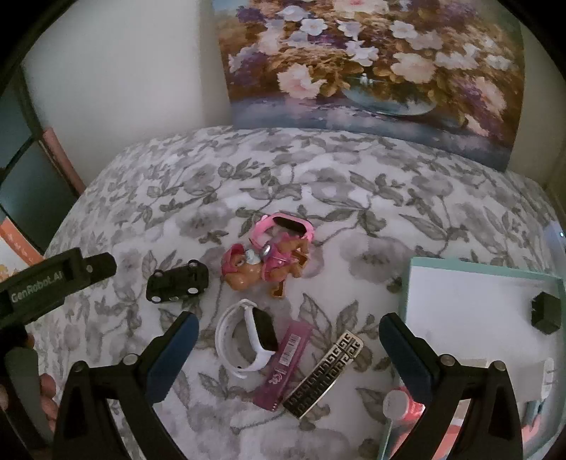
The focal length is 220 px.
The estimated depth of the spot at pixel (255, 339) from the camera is 5.9 in.
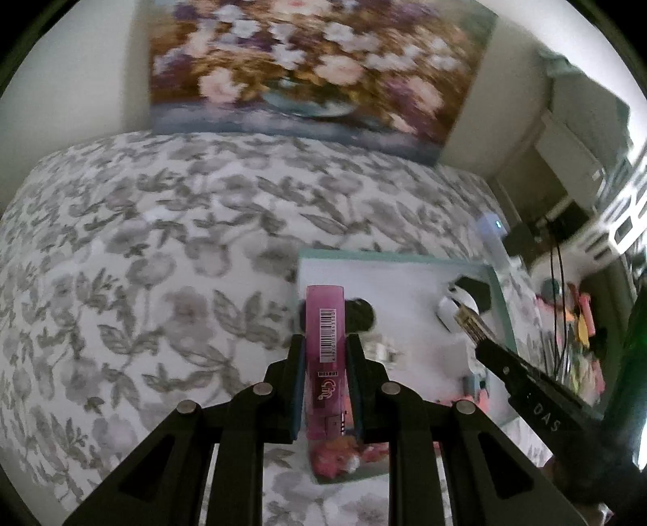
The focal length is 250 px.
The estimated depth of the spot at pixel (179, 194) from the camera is 11.8 in.
